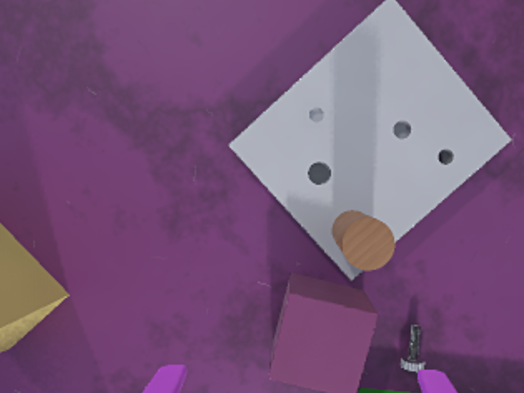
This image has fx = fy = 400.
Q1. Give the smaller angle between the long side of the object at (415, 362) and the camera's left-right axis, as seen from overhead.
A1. Roughly 87 deg

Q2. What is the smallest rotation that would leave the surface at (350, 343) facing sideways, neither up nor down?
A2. Roughly 90 deg

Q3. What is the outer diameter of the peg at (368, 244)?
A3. Roughly 1.9 cm

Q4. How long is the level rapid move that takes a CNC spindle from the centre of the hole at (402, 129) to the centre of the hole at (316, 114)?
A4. Roughly 4.0 cm

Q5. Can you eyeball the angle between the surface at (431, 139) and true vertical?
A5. Roughly 90 deg

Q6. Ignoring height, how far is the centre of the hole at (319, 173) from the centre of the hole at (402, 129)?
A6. Roughly 4.3 cm

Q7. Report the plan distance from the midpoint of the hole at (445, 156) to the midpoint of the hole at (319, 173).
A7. Roughly 5.9 cm

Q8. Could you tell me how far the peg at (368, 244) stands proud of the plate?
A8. Roughly 4.3 cm

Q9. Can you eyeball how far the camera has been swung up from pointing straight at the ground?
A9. Roughly 5 deg

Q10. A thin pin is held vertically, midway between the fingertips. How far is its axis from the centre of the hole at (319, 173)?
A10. Roughly 5.9 cm

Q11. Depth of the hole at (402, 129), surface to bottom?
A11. Roughly 0.7 cm

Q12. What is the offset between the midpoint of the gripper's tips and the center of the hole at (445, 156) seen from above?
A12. Roughly 9.4 cm

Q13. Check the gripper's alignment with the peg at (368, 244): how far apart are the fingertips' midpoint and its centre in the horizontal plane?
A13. Roughly 4.0 cm

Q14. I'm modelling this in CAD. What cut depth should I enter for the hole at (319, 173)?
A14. Roughly 1.2 cm

